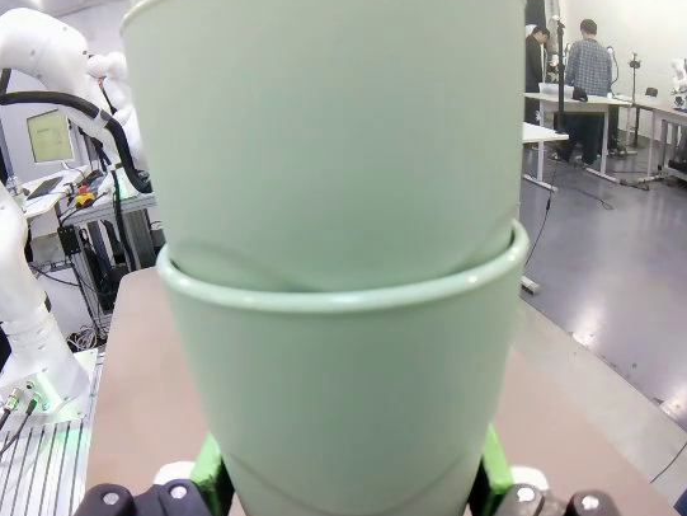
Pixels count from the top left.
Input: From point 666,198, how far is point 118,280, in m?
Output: Around 4.626 m, point to point.
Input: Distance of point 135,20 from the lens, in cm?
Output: 6.6 cm from the camera.
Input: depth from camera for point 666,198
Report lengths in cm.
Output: It's 362.4 cm away.
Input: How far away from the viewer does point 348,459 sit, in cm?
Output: Point 348,459 sits about 8.3 cm away.
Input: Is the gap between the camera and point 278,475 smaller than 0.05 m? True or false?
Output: False.
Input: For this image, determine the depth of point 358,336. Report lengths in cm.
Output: I'd say 7.7 cm.
